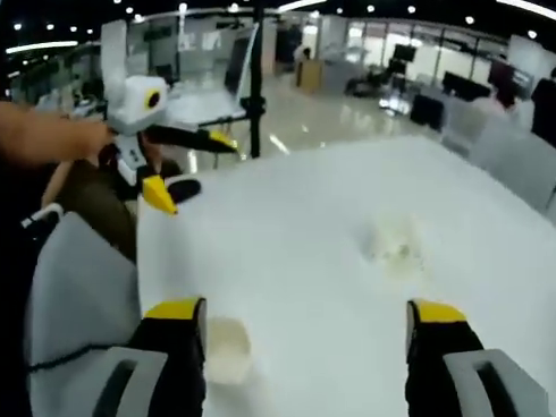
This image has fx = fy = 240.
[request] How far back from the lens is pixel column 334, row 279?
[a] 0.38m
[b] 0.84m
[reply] a
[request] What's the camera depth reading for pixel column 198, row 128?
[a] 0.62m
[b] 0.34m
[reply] b
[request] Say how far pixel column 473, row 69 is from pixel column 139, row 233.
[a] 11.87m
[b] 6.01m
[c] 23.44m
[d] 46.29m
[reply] b
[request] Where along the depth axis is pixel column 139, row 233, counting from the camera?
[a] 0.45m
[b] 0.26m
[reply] a
